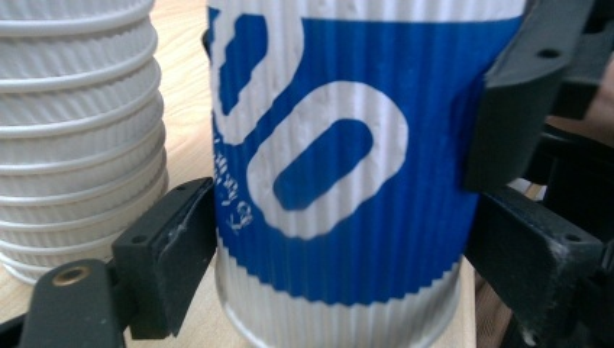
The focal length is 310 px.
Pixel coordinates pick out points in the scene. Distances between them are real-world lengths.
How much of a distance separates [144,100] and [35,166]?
0.039 metres

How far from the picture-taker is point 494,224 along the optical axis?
0.072 meters

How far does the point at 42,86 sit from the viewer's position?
8.5 cm

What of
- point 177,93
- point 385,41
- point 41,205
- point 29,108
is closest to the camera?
point 385,41

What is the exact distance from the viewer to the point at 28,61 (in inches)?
3.18

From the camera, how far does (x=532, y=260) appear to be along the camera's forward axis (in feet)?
0.203

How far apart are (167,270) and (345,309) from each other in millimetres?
39

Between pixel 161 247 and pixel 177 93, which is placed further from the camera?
pixel 177 93

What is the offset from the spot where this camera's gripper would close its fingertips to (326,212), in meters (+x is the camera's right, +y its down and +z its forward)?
(-0.007, 0.000, -0.062)

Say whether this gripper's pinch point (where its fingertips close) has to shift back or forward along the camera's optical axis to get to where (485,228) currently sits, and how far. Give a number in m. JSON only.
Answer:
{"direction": "back", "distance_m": 0.037}

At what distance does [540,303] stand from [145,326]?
8.2 centimetres

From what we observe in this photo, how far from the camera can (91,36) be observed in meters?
0.088

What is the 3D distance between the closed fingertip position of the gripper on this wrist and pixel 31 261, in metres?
0.131

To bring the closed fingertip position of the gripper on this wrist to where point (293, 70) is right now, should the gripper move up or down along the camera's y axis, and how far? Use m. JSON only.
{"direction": "up", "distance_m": 0.022}

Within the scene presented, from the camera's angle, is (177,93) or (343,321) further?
(177,93)

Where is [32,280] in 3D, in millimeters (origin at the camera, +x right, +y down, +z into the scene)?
(-124, 49, 142)

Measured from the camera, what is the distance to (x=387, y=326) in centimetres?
6.0

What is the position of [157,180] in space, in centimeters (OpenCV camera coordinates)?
(-7.0, 0.3, 14.7)

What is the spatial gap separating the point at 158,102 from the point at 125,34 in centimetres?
3.7

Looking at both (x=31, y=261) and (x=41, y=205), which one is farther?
(x=31, y=261)

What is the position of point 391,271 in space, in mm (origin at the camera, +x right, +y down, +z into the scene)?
(15, 17, 55)

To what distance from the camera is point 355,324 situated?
0.066 meters

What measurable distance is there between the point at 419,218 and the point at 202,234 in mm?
57

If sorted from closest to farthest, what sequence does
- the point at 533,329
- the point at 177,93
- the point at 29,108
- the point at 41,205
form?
1. the point at 533,329
2. the point at 29,108
3. the point at 41,205
4. the point at 177,93

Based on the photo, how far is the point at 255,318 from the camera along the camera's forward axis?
6.7 cm

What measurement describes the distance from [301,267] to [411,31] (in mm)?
45

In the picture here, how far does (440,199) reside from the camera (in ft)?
0.168
